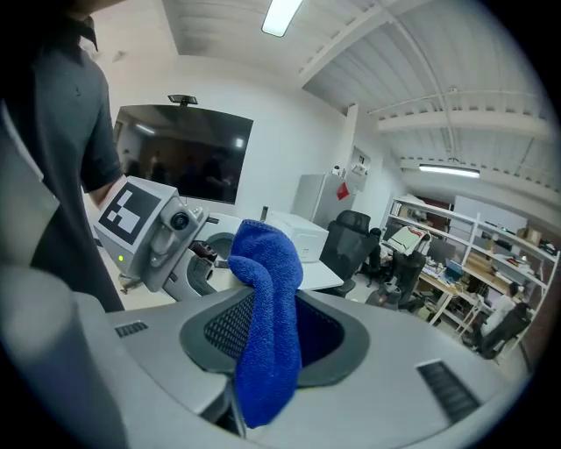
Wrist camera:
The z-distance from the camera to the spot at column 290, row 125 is 1473 mm.
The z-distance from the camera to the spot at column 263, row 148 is 1467 mm.
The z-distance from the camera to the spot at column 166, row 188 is 114 mm.
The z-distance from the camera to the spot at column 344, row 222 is 1209 mm.
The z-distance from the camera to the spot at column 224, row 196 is 1008 mm.
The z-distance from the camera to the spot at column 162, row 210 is 102 mm.
